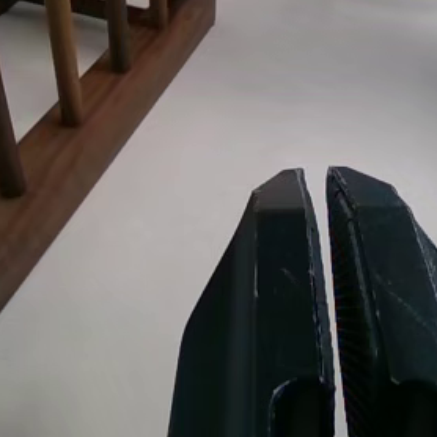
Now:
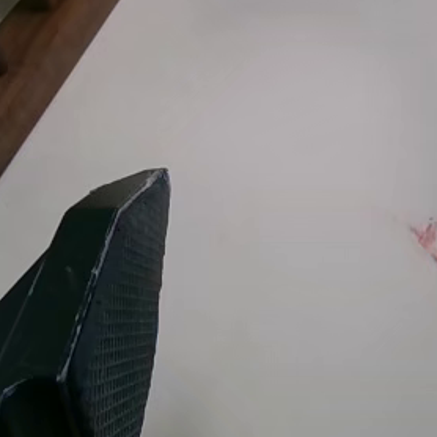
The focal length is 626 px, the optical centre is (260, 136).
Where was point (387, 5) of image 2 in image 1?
[427, 146]
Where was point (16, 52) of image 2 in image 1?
[38, 172]
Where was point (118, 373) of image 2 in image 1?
on the gripper
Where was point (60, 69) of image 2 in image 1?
[81, 191]
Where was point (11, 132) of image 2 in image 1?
[21, 260]
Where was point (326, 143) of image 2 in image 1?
hidden
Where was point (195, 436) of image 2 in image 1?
out of view
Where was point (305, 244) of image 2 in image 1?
hidden
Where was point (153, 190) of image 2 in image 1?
on the gripper
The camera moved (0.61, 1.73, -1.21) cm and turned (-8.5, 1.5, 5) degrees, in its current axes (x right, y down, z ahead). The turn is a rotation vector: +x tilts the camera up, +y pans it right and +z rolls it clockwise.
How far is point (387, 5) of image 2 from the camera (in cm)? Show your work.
Same point in image 1: (427, 146)
Lens distortion: small
Without the rotation = (427, 146) rotated by (8.5, -1.5, -5) degrees = (407, 39)
Disparity in y = 39 - 5 = 34 px
Pixels from centre = 39 - 136 = -97 px
Depth = (focal length * move down - pixels from centre * move ahead) / disparity = (626 * 1.73 - (-97) * (-1.21)) / 34 = (1082.98 - 117.37) / 34 = 965.61 / 34 = 28.4 cm
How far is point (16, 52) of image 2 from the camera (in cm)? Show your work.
Same point in image 1: (38, 172)
Lens distortion: small
Without the rotation = (38, 172) rotated by (8.5, -1.5, -5) degrees = (19, 99)
Disparity in y = 99 - 52 = 47 px
Pixels from centre = 99 - 136 = -37 px
Depth = (focal length * move down - pixels from centre * move ahead) / disparity = (626 * 1.73 - (-37) * (-1.21)) / 47 = (1082.98 - 44.77) / 47 = 1038.21 / 47 = 22.1 cm
